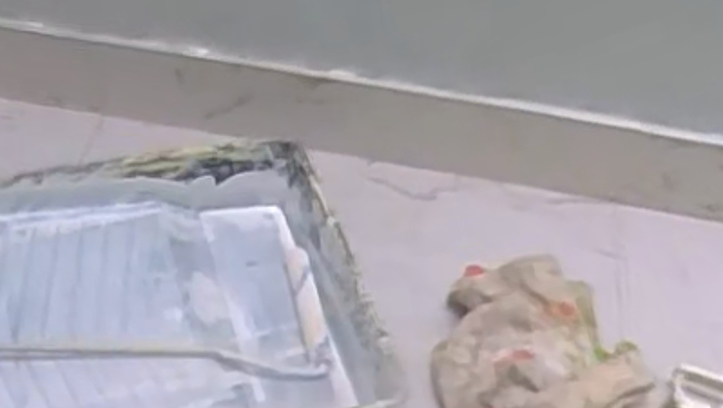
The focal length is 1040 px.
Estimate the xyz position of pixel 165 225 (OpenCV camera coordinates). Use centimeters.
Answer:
(-16.6, 1.9, 87.4)

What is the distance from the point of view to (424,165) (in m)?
0.99

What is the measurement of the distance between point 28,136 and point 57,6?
0.16m

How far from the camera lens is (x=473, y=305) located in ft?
2.66

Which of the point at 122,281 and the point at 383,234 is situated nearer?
the point at 122,281

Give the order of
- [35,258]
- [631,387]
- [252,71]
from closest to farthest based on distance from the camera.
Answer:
[631,387] < [35,258] < [252,71]

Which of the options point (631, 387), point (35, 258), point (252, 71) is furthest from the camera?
point (252, 71)

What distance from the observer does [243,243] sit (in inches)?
35.09

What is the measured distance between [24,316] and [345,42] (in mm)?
339

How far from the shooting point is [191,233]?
0.89m

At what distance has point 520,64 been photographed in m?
0.88

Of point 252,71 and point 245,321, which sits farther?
point 252,71

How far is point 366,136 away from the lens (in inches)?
38.40

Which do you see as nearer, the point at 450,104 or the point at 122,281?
the point at 122,281

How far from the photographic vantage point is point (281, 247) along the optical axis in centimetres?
89.7

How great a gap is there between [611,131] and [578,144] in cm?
3.0

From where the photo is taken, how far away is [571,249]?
3.113ft

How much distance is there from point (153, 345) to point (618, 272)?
1.368 ft

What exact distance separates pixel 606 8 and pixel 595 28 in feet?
0.09

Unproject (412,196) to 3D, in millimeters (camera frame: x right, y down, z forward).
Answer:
(47, -7, 982)

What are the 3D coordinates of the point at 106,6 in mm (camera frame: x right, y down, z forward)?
(-218, -169, 868)

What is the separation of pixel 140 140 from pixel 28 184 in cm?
18.4

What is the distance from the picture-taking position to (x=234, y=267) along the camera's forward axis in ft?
2.86
